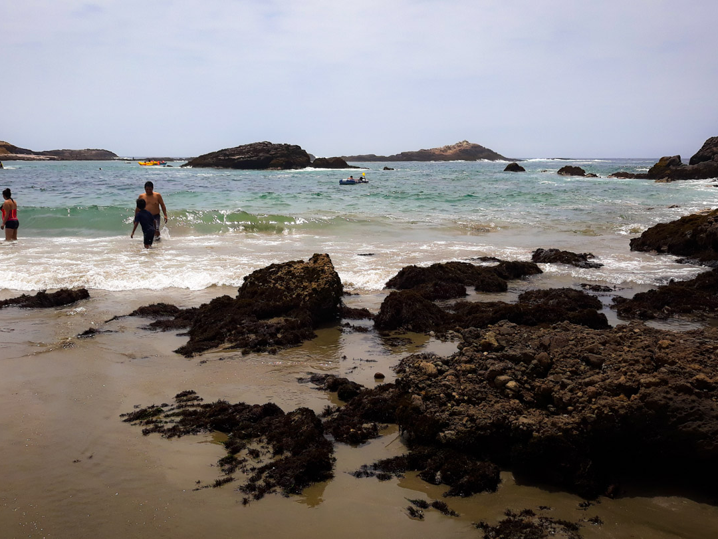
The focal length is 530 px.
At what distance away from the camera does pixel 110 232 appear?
59.2 feet

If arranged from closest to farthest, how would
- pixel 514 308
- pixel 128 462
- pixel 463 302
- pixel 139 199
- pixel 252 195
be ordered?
pixel 128 462, pixel 514 308, pixel 463 302, pixel 139 199, pixel 252 195

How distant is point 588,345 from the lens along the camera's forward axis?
406 centimetres

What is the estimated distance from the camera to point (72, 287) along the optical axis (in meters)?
8.92

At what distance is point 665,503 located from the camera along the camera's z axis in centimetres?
316

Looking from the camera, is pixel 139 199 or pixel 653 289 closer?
pixel 653 289

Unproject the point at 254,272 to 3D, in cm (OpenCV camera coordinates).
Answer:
(-152, 4, 762)

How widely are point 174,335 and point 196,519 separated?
146 inches

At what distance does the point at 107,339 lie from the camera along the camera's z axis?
610 centimetres

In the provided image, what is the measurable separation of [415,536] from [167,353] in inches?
148

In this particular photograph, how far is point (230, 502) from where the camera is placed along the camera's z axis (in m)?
3.10

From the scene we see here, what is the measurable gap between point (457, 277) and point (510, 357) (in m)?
5.20

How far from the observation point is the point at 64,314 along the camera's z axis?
7.21m

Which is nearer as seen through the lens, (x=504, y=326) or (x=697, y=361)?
(x=697, y=361)

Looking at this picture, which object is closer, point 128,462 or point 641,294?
point 128,462

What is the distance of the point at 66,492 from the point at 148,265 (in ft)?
25.9

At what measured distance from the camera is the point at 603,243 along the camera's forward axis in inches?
606

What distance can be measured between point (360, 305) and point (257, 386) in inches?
130

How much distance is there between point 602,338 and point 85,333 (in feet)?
18.4

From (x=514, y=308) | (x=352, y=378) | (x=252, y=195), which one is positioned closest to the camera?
(x=352, y=378)

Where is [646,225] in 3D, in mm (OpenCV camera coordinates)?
(10800, -1663, 20125)

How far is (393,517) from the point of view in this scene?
3.02 m

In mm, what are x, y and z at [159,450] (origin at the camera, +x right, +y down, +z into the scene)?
(-1416, 1283, 3686)
